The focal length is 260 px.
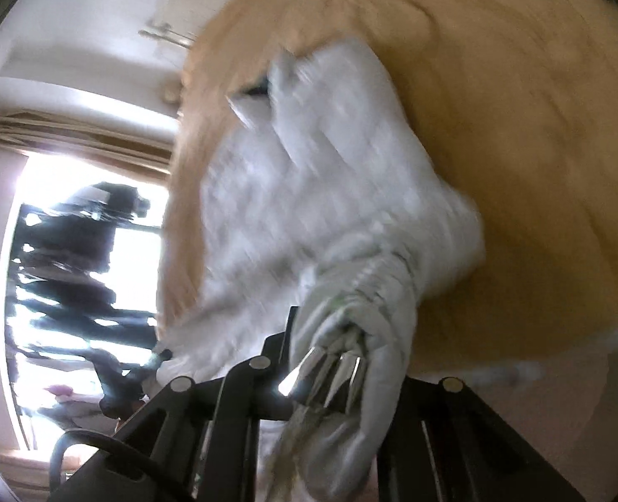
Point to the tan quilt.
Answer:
(528, 160)

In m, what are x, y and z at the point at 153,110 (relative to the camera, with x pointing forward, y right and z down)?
(1.644, -1.332, -1.185)

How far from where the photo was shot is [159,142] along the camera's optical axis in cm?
191.4

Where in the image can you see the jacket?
[318, 189]

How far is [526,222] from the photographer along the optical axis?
0.157 m

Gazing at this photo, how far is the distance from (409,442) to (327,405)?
0.024 metres

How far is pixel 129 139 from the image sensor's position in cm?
169.2

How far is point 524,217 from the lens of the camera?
0.520 ft

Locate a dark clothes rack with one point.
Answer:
(74, 265)

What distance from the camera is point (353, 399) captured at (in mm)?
60

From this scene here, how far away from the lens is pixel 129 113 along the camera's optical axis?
1.526 m

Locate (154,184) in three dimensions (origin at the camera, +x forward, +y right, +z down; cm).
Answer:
(179.6, -128.2, -54.3)

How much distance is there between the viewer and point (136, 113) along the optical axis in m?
1.562

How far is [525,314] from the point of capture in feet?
0.475
